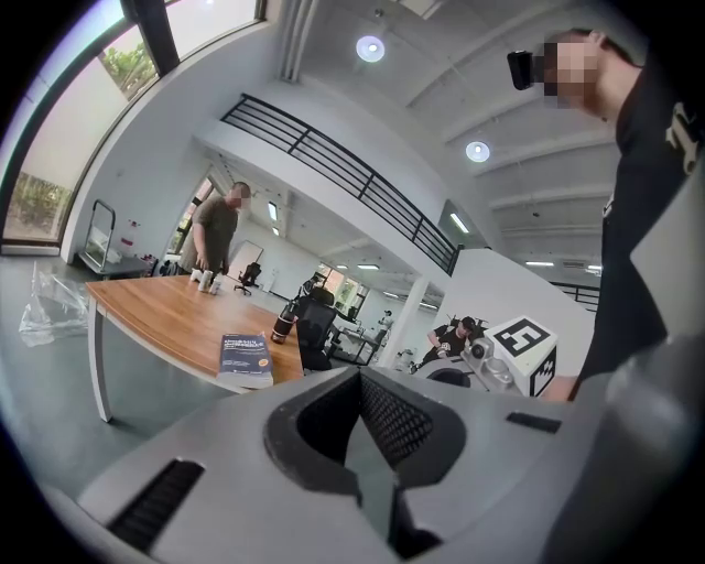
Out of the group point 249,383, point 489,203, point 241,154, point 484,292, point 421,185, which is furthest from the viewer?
point 489,203

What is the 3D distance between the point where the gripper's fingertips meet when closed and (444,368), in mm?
140

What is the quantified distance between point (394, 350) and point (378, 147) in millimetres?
4572

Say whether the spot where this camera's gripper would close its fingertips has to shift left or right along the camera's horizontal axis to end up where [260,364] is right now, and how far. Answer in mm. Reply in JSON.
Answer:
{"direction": "left", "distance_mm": 334}

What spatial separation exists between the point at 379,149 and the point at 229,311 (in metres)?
4.08

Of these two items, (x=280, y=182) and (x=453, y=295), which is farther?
(x=453, y=295)

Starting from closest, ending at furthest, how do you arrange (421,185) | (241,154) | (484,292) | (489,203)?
(241,154)
(484,292)
(421,185)
(489,203)

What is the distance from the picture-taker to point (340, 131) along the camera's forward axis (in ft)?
8.83

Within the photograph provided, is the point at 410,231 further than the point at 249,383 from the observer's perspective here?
Yes

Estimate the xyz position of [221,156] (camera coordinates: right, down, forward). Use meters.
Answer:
(-2.878, -2.746, 2.459)

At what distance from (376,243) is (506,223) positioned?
5825 mm

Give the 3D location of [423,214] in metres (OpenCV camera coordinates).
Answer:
(1.586, -1.656, 3.588)

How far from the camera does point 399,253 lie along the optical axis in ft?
10.71

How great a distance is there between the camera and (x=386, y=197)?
10.675ft

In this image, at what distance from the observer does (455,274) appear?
155.23 inches

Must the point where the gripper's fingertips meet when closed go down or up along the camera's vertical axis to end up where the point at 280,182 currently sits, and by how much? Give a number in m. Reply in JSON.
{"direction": "up", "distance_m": 1.724}

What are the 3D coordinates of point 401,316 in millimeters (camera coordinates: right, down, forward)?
(1036, 737, 3684)

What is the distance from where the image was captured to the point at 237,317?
87.3 cm

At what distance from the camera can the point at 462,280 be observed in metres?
3.72

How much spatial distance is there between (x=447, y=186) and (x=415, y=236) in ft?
6.28

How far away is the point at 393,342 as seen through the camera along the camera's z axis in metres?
3.51

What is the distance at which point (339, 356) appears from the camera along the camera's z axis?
3304mm

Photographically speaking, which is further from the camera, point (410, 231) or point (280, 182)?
point (410, 231)

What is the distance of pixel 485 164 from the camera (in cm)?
350.7

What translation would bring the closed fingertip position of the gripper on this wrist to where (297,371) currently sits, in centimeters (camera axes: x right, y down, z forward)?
(-27.3, 34.6, 57.6)

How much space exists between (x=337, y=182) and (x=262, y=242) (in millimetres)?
4691

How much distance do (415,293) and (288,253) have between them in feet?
16.24
